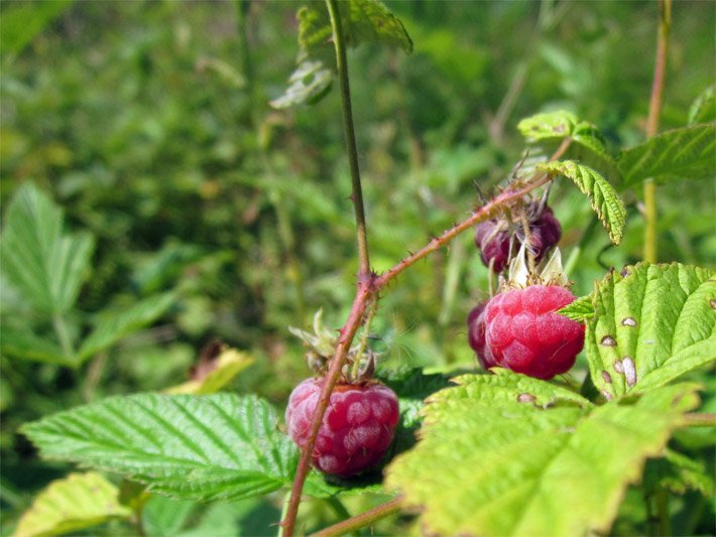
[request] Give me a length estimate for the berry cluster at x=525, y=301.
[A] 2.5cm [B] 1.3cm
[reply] A
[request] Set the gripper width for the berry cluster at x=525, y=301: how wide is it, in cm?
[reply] 1.6cm
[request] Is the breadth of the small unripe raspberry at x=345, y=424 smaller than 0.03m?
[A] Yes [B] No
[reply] A
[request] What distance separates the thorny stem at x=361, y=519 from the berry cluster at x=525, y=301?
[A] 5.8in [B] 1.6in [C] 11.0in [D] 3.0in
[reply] B
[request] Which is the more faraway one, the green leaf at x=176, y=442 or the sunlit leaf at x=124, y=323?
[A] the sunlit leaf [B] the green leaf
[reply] A
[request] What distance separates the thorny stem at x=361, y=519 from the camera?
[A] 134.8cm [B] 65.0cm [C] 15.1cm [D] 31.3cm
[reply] C
